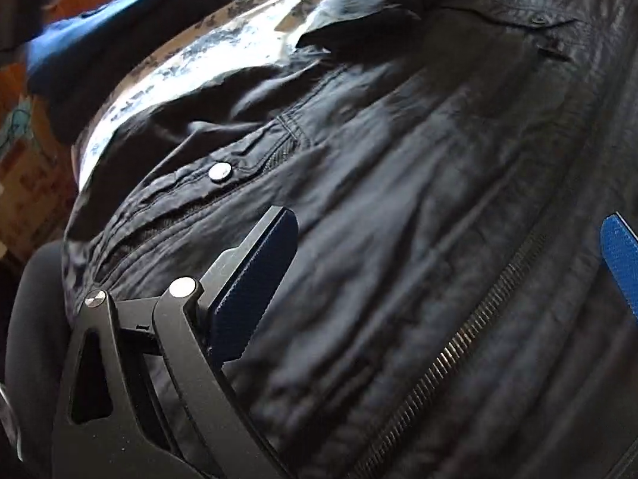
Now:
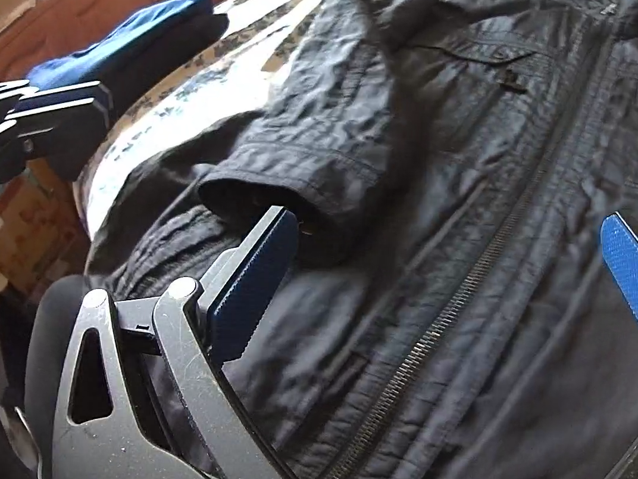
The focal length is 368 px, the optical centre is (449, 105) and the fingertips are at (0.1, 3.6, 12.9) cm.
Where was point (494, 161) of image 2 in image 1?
[536, 130]
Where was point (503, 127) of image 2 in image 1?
[545, 95]
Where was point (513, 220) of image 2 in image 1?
[562, 198]
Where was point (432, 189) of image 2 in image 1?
[465, 159]
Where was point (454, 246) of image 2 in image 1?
[492, 226]
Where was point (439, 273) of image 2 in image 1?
[473, 259]
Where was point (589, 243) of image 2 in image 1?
out of view
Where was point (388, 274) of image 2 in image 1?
[409, 260]
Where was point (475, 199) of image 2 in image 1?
[516, 172]
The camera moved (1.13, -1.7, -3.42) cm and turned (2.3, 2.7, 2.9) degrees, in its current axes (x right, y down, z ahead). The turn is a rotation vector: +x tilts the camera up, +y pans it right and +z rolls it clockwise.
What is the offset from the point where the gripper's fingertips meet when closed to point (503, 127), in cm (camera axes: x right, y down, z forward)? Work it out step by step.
Match in image 1: (545, 95)
Lens distortion: too large to triangulate
Depth ~ 27.2 cm
Right of the camera = (x - centre x) * depth / focal length = (503 - 449) * 27.2 / 368 = 4.0 cm
Down from the camera = (y - centre y) * depth / focal length = (127 - 105) * 27.2 / 368 = 1.6 cm
From the fingertips = (right, down, depth) - fingertips = (4.0, 1.6, 27.2) - (0.1, 3.6, 12.9) = (3.9, -2.0, 14.3) cm
If I closed now, would that point be between the fingertips? no
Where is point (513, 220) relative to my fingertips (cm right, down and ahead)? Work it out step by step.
Match in image 1: (562, 198)
Lens distortion: too large to triangulate
Depth ~ 19.8 cm
Right of the camera ~ 3.6 cm
Down from the camera ~ 6.5 cm
From the fingertips = (right, down, depth) - fingertips = (3.6, 6.5, 19.8) - (0.1, 3.6, 12.9) = (3.5, 2.9, 6.9) cm
If I closed now, would that point be between the fingertips? no
